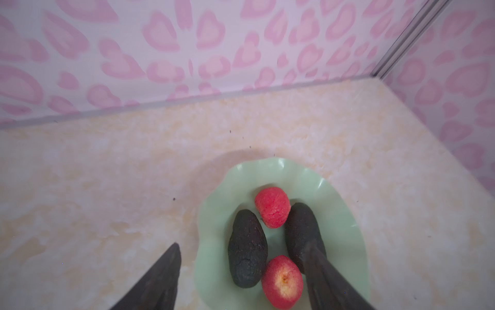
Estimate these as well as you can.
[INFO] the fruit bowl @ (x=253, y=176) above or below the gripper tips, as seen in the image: above
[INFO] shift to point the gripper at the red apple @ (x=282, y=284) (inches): right: 2 and down: 5
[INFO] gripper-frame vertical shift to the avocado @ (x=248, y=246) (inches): down: 4
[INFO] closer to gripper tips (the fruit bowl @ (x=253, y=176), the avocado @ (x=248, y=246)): avocado
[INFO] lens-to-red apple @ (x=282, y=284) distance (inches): 8
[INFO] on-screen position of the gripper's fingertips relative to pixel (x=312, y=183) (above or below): below
